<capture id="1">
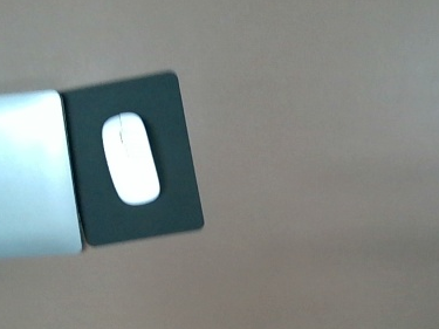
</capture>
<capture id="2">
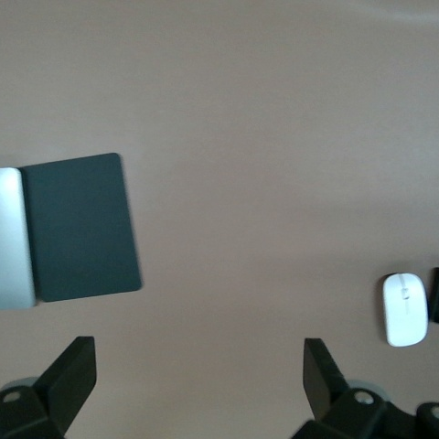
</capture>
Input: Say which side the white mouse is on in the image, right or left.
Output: right
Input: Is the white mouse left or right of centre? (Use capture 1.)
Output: left
